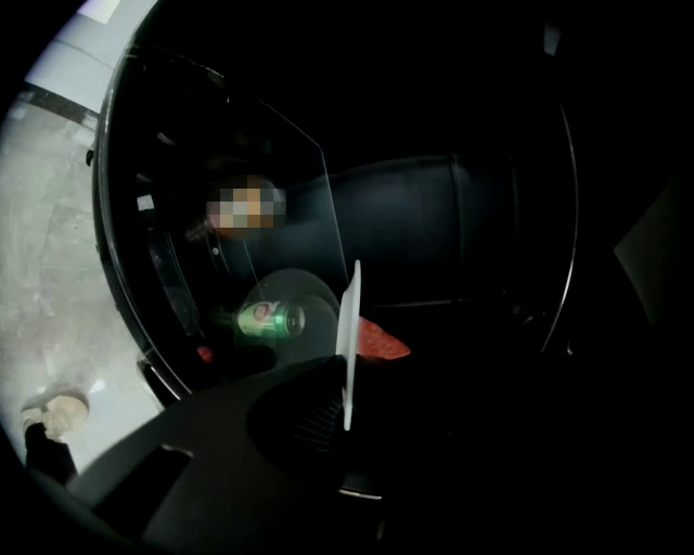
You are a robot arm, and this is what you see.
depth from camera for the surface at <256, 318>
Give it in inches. About 10.4 in.
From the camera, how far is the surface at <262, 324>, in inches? About 10.2 in.
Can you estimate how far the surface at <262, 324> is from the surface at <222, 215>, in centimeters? About 19.5 cm.
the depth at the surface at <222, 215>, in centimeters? About 21.7 cm.
